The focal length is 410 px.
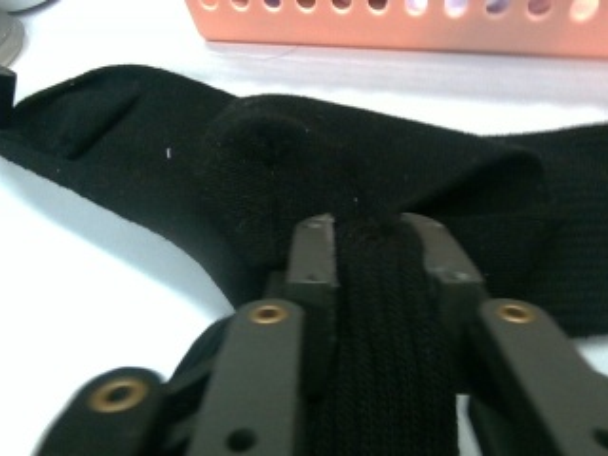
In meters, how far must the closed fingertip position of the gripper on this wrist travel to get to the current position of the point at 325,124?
0.038

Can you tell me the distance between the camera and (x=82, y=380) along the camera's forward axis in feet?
0.390

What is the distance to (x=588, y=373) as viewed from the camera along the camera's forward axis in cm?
5.2

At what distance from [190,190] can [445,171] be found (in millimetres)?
71

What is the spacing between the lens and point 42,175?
0.515 feet

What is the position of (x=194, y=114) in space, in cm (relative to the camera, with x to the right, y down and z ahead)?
(-4.2, -4.4, 16.5)

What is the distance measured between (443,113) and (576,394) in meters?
0.123

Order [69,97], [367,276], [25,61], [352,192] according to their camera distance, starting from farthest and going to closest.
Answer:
1. [25,61]
2. [69,97]
3. [352,192]
4. [367,276]

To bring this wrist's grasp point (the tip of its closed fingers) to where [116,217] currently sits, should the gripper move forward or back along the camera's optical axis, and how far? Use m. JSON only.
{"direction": "forward", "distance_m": 0.033}

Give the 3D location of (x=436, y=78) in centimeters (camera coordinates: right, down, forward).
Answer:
(5.4, -6.1, 16.4)

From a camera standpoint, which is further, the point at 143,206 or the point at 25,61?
the point at 25,61

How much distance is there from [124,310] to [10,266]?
0.049 meters

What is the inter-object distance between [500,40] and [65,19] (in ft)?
0.747

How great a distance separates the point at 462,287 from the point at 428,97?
107 mm

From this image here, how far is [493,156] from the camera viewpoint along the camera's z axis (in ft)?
0.331

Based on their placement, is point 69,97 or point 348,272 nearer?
point 348,272

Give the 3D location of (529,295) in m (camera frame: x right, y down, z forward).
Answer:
(0.051, 0.015, 0.090)

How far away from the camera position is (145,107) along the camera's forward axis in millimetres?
172

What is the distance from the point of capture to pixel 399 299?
7.6 centimetres

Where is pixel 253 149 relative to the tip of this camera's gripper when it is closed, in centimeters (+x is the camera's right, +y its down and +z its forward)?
(-3.0, -2.8, 0.0)

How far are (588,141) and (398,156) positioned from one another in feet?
0.186

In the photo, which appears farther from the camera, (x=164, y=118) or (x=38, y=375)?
(x=164, y=118)

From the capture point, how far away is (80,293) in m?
0.135

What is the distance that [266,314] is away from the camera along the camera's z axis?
0.068 meters

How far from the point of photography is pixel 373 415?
66 mm

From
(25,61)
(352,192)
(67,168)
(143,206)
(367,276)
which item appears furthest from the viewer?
(25,61)

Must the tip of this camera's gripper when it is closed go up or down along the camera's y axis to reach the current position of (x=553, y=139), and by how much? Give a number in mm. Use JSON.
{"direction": "up", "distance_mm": 33}
